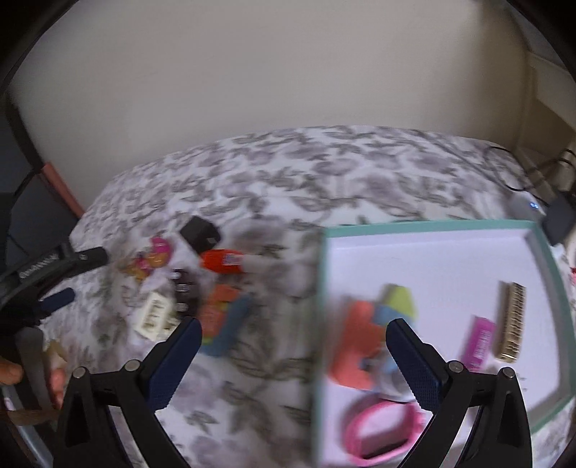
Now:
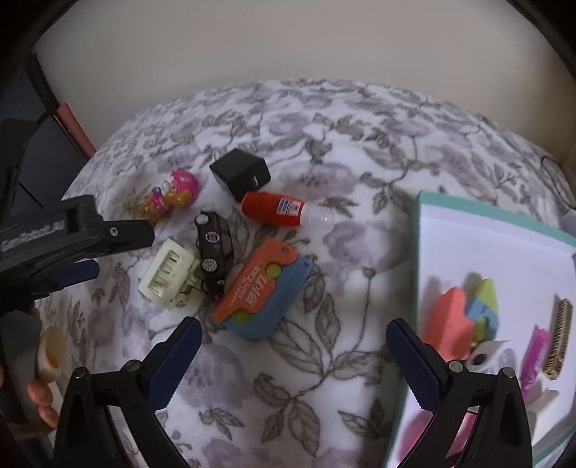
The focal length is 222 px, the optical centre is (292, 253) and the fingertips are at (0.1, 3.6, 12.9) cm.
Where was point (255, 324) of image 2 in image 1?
[215, 345]
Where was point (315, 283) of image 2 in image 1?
[255, 312]
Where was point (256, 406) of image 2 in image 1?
[224, 406]
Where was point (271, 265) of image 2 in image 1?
[222, 303]
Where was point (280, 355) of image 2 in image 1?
[236, 366]
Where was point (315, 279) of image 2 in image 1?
[256, 309]
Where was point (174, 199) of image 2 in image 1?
[154, 261]
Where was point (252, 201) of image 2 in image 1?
[207, 258]
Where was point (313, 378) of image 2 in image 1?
[261, 381]
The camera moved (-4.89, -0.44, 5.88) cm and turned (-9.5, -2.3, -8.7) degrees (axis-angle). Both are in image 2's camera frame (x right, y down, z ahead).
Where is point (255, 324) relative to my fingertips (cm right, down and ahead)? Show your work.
Same point in image 1: (215, 345)
Lens distortion: too large to triangulate
Depth by eye ~ 13.5 cm
Right of the camera ~ -2.3 cm
Down from the camera ~ 4.5 cm
From the fingertips = (right, down, depth) - fingertips = (-2.3, 4.5, 13.5) - (0.1, 3.6, 12.9) = (-2.4, 0.9, 0.6) cm
Would the fingertips close on that exact spot? maybe
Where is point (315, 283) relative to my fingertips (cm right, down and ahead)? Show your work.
Same point in image 1: (255, 312)
Lens distortion: small
Corrected for the turn = (255, 312) rotated by (9.5, 2.3, 8.7) degrees = (260, 268)
Disparity in x = 260 - 315 = -55 px
Pixels from centre = 260 - 292 = -32 px
Depth = (focal length * move right - pixels from centre * move ahead) / disparity = (222 * (-4.89) - (-32) * 5.88) / (-55) = (-1085.58 - (-188.16)) / (-55) = -897.42 / (-55) = 16.3 cm
Right of the camera = (x - centre x) * depth / focal length = (315 - 292) * 16.3 / 222 = 1.7 cm
Down from the camera = (y - centre y) * depth / focal length = (283 - 253) * 16.3 / 222 = 2.2 cm
From the fingertips = (right, down, depth) - fingertips = (1.7, 2.2, 16.3) - (0.1, 3.6, 12.9) = (1.6, -1.4, 3.4) cm
Would the fingertips close on that exact spot? no
